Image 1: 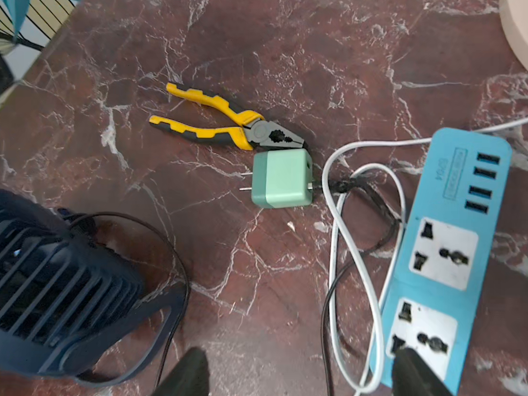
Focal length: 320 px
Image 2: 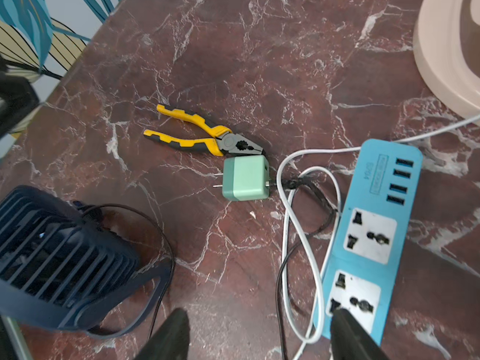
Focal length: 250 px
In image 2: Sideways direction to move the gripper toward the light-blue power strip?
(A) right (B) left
A
